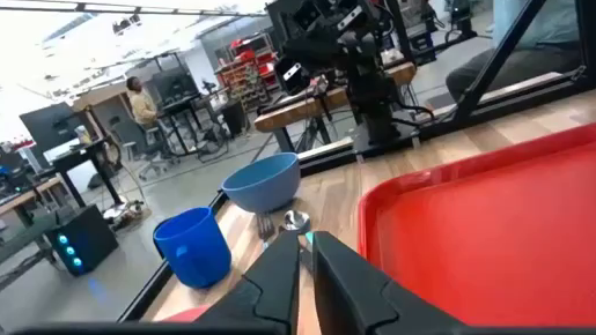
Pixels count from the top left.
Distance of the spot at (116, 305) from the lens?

2.45 m

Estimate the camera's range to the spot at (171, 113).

5.14 m

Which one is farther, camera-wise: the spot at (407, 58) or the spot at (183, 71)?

the spot at (183, 71)

